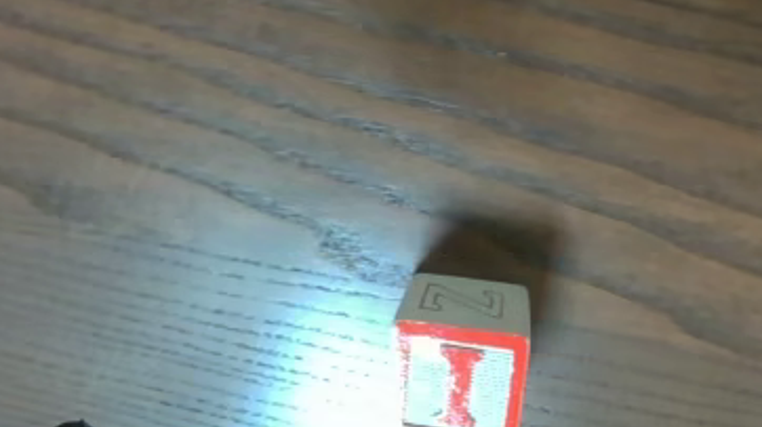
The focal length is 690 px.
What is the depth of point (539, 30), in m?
0.156
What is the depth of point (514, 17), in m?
0.156
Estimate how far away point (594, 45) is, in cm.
15.6
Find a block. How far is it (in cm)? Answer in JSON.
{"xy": [464, 324], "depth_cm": 14.7}
